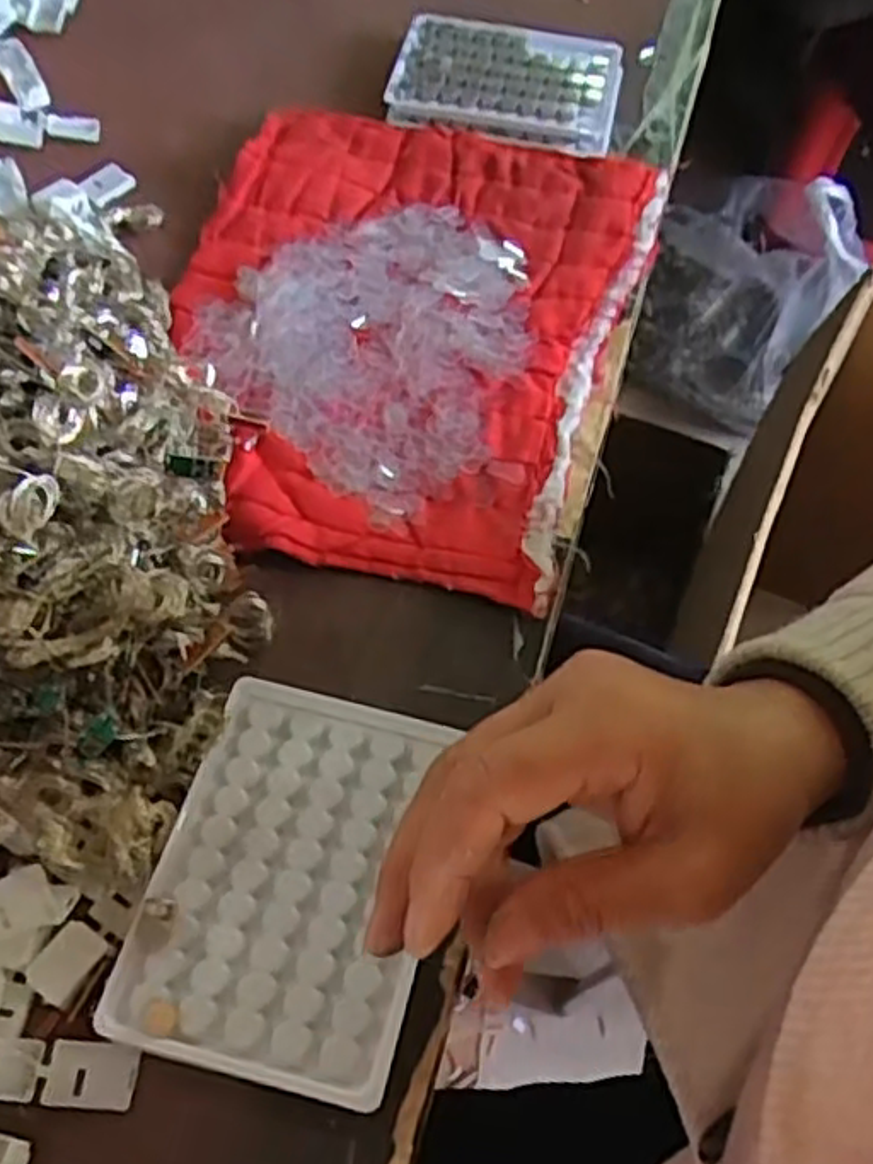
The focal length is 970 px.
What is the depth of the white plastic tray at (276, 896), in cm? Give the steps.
Opposite edges: (347, 701), (239, 1080)
Actual size ≈ 13.9 cm
Apparent size = √((347 - 239)² + (1080 - 701)²) = 394 px
Distance = focal length × actual size / apparent size = 970 × 13.9 / 394 = 34.2 cm
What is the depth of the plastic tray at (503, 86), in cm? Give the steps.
Opposite edges: (394, 62), (617, 103)
Actual size ≈ 13.5 cm
Apparent size = √((617 - 394)² + (103 - 62)²) = 227 px
Distance = focal length × actual size / apparent size = 970 × 13.5 / 227 = 57.7 cm
